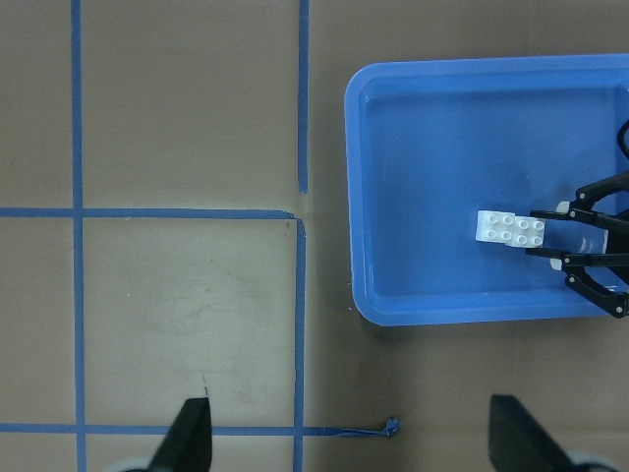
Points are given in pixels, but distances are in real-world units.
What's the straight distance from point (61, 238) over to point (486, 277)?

18.3 inches

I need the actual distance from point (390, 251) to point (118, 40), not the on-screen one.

14.4 inches

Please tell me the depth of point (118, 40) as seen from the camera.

19.0 inches

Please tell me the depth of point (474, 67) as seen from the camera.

17.9 inches

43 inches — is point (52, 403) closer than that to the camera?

Yes

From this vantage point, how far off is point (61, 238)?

19.4 inches

